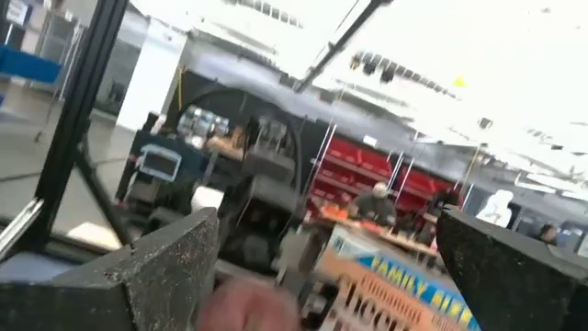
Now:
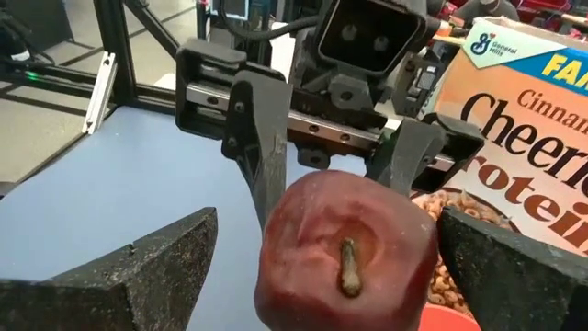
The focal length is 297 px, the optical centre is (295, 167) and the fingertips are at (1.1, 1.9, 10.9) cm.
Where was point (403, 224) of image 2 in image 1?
out of view
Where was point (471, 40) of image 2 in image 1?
[333, 241]
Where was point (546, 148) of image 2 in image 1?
[382, 318]
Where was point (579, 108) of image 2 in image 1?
[392, 293]
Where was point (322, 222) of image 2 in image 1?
out of view
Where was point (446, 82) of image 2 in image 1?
[321, 264]
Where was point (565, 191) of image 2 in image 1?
out of view
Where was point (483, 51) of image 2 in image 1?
[339, 249]
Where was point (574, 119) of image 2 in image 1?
[391, 300]
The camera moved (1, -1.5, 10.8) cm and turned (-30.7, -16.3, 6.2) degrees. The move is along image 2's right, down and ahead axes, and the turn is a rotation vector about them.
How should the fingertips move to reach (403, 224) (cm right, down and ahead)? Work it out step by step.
Match in image 1: out of view, so can't triangulate
Estimated depth ≈ 9.3 cm
Right of the camera = (x − centre x) × depth / focal length = (403 − 295) × 9.3 / 297 = 3.4 cm
Down from the camera = (y − centre y) × depth / focal length = (224 − 167) × 9.3 / 297 = 1.8 cm
From the fingertips = (right, down, depth) − fingertips = (3.4, 1.8, 9.3) − (1.1, 1.9, 10.9) = (2.3, -0.1, -1.6) cm
Between the fingers? maybe
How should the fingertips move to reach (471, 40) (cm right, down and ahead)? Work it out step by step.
Match in image 1: (333, 241)
Lens distortion: too large to triangulate
Estimated depth ≈ 24.4 cm
Right of the camera ≈ 14.7 cm
Down from the camera ≈ -10.5 cm
From the fingertips = (right, down, depth) − fingertips = (14.7, -10.5, 24.4) − (1.1, 1.9, 10.9) = (13.6, -12.4, 13.5) cm
Between the fingers? no
